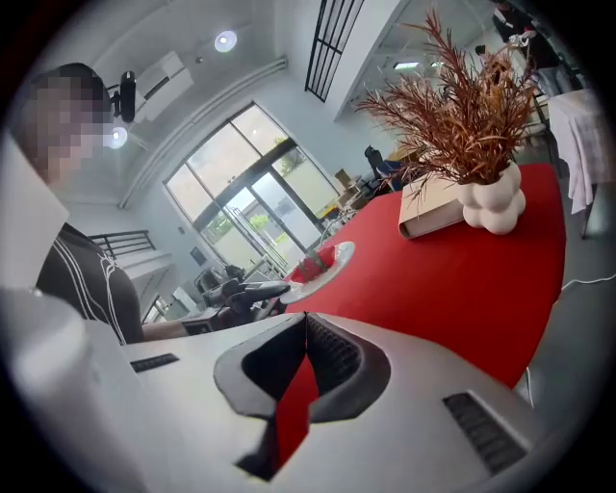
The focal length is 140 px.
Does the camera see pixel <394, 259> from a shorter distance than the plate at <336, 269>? No
